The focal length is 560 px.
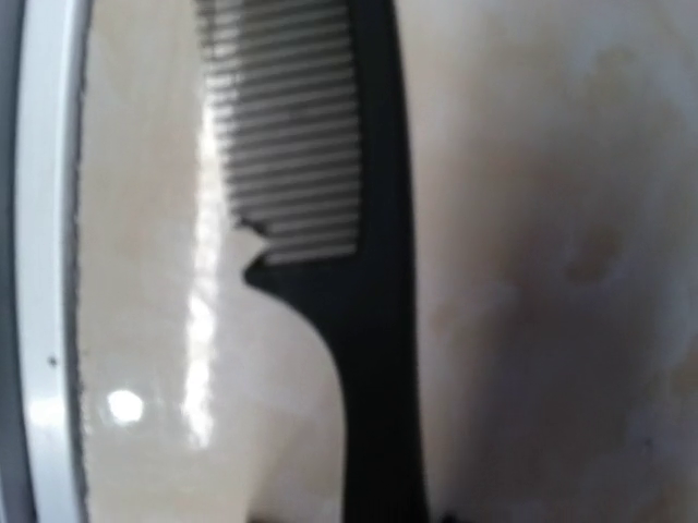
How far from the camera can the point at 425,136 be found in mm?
75

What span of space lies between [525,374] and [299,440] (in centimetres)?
3.7

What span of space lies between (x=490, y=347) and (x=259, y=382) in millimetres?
36

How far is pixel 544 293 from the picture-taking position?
0.261 feet

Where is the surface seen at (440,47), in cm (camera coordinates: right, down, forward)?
(1.3, -2.9, 7.2)

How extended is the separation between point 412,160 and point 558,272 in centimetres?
2.7

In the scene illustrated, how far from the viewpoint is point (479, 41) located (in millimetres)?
72

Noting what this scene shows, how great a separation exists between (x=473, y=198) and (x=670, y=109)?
3.2 cm

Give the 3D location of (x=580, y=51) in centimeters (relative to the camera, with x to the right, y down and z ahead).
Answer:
(3.3, -2.9, 7.1)

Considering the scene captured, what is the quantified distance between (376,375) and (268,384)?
0.67 inches

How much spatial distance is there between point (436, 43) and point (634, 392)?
0.06 m

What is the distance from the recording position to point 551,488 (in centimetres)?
8.8

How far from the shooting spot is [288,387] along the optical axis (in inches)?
3.37

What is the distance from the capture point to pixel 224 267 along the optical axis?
8.2cm

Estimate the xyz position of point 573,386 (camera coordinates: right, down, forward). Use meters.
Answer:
(0.036, 0.020, 0.083)

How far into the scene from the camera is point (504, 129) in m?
0.07

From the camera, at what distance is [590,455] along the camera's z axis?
0.09 metres

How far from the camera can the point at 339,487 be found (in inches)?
3.52
